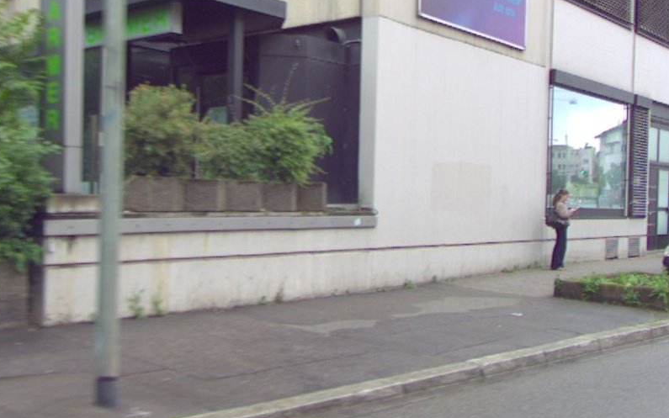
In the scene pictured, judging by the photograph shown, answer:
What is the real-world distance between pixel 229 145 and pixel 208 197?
864mm

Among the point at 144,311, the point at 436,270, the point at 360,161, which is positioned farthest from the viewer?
the point at 436,270

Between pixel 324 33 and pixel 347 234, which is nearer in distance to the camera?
pixel 347 234

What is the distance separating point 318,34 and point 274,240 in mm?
3431

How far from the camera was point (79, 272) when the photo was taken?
862 centimetres

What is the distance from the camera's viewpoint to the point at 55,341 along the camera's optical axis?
24.8ft

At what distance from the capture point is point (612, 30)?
820 inches

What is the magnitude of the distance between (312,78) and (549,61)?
23.7 feet

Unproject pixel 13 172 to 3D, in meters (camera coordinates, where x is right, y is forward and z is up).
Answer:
(-3.07, 7.64, 0.33)

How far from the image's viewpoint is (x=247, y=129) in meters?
11.0

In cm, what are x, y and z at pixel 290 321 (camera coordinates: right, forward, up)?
(-51, 941, -122)

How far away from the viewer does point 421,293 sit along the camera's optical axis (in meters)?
12.9

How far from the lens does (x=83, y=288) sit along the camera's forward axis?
341 inches

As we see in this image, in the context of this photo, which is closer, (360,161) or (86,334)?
(86,334)

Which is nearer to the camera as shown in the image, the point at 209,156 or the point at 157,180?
the point at 157,180

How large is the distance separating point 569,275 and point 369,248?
196 inches

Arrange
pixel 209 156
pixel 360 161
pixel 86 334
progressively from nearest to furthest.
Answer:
pixel 86 334 → pixel 209 156 → pixel 360 161

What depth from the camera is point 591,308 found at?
39.9ft

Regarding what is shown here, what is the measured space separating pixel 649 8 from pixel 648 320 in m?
13.9

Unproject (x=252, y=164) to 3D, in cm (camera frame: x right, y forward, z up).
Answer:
(-111, 1096, 57)

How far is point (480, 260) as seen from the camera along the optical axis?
1596cm

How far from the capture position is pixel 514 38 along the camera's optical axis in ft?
54.6

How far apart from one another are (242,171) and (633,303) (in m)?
6.02
